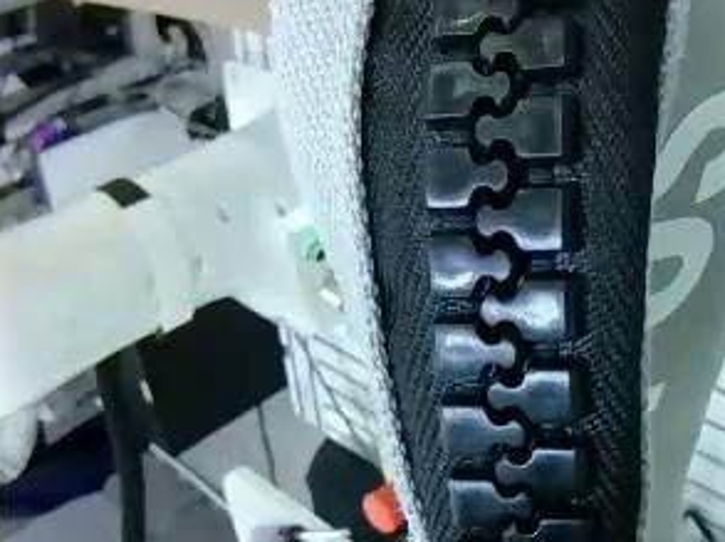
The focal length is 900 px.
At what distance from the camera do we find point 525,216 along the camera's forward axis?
0.233 ft

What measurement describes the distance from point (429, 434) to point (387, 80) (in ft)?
0.102

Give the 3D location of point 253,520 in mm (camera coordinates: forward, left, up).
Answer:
(978, 126, -276)

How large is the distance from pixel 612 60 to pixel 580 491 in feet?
0.122

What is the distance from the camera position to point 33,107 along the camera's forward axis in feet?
7.256

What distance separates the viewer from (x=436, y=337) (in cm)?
7.6

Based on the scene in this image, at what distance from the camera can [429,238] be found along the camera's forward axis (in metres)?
0.074

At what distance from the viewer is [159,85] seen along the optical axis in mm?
2401

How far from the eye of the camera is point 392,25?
0.075m

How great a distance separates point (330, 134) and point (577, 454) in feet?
0.117

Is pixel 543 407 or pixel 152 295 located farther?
pixel 152 295

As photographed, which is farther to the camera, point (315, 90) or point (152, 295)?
point (152, 295)

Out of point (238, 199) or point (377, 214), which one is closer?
point (377, 214)

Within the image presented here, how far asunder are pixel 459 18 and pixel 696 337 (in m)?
0.063

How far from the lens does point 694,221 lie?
0.104 meters

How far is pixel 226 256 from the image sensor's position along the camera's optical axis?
0.638m

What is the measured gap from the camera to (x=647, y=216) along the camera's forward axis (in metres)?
0.071

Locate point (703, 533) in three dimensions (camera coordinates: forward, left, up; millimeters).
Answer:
(636, -259, -201)

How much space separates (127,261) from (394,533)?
0.399 m

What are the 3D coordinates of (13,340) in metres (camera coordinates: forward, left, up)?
(0.520, 0.213, -0.039)

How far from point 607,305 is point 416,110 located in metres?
0.023
